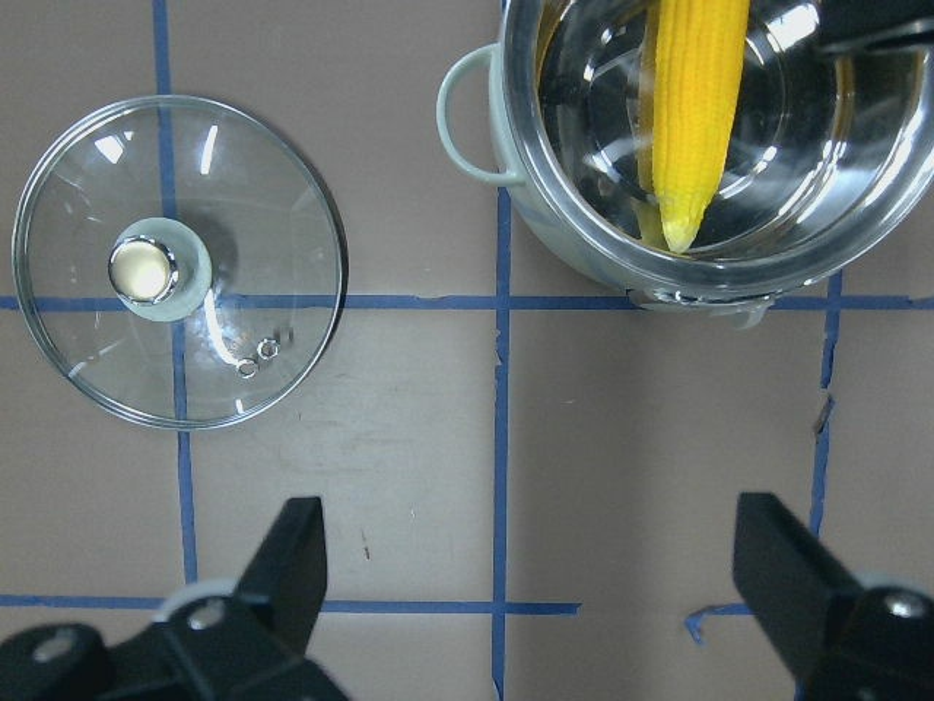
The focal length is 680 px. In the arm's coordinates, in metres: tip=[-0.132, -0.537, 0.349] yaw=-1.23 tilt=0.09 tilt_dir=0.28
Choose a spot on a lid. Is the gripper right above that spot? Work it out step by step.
Lid: at (180, 240)
Going straight down, the gripper lands at: (503, 351)
Error right in the image: about -0.210 m
Error up in the image: about 0.079 m
Image right, in the arm's axes = (cos(yaw), sin(yaw)) = (cos(-1.23), sin(-1.23)) = (0.334, -0.942)
Image up, in the arm's axes = (-sin(yaw), cos(yaw)) = (0.942, 0.334)
Move = error right * image right + error up * image up = -0.210 * (0.334, -0.942) + 0.079 * (0.942, 0.334) = (0.004, 0.224) m
New position = tip + move = (-0.132, -0.537) + (0.004, 0.224) = (-0.128, -0.313) m
Length of the move = sqrt(0.004^2 + 0.224^2) = 0.224 m
Lined up (within 0.02 m)? 0.224 >= 0.02, so no
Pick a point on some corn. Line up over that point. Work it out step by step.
Corn: at (702, 32)
Going straight down, the gripper lands at: (503, 351)
Error right in the image: about 0.111 m
Error up in the image: about 0.187 m
Image right, in the arm's axes = (cos(yaw), sin(yaw)) = (cos(-1.23), sin(-1.23)) = (0.334, -0.942)
Image up, in the arm's axes = (-sin(yaw), cos(yaw)) = (0.942, 0.334)
Move = error right * image right + error up * image up = 0.111 * (0.334, -0.942) + 0.187 * (0.942, 0.334) = (0.213, -0.042) m
New position = tip + move = (-0.132, -0.537) + (0.213, -0.042) = (0.081, -0.579) m
Length of the move = sqrt(0.213^2 + (-0.042)^2) = 0.217 m
Lined up before moving (within 0.02 m)? 0.217 >= 0.02, so no
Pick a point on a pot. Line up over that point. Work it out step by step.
Pot: at (832, 142)
Going straight down, the gripper lands at: (503, 351)
Error right in the image: about 0.196 m
Error up in the image: about 0.130 m
Image right, in the arm's axes = (cos(yaw), sin(yaw)) = (cos(-1.23), sin(-1.23)) = (0.334, -0.942)
Image up, in the arm's axes = (-sin(yaw), cos(yaw)) = (0.942, 0.334)
Move = error right * image right + error up * image up = 0.196 * (0.334, -0.942) + 0.130 * (0.942, 0.334) = (0.188, -0.141) m
New position = tip + move = (-0.132, -0.537) + (0.188, -0.141) = (0.056, -0.678) m
Length of the move = sqrt(0.188^2 + (-0.141)^2) = 0.235 m
Lined up before moving (within 0.02 m)? 0.235 >= 0.02, so no
